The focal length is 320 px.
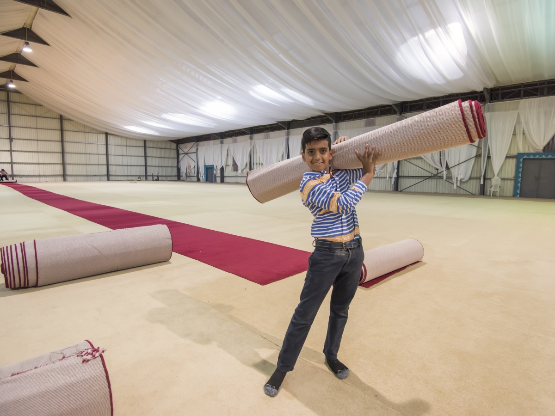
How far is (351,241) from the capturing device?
1.70 metres

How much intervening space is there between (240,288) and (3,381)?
214cm

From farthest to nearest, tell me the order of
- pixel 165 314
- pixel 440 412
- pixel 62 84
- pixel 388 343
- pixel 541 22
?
pixel 62 84 > pixel 541 22 > pixel 165 314 > pixel 388 343 > pixel 440 412

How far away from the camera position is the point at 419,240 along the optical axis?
5.40 meters

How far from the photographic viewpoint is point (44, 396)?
3.98ft

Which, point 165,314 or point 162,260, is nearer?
point 165,314

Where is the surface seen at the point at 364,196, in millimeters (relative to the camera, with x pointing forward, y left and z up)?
(14221, -3907, 509)

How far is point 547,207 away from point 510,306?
10847 millimetres

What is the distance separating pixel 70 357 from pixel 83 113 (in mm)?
28681

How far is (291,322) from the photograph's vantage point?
175cm

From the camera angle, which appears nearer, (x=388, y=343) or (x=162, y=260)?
(x=388, y=343)

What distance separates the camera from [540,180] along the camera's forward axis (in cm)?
1465

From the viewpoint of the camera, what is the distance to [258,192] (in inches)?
86.9

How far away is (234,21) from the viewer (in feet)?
30.8

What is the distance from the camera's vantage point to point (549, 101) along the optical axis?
14088mm

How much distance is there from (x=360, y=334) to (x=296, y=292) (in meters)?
0.90

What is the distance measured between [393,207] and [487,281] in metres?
7.02

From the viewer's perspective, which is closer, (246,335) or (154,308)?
(246,335)

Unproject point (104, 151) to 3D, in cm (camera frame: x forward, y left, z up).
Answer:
(3150, 1695, 556)

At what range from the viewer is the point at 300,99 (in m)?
16.0

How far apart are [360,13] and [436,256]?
719 centimetres

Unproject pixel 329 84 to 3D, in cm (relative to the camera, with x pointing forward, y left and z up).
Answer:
(1374, -224, 537)

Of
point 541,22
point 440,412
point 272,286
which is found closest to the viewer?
point 440,412
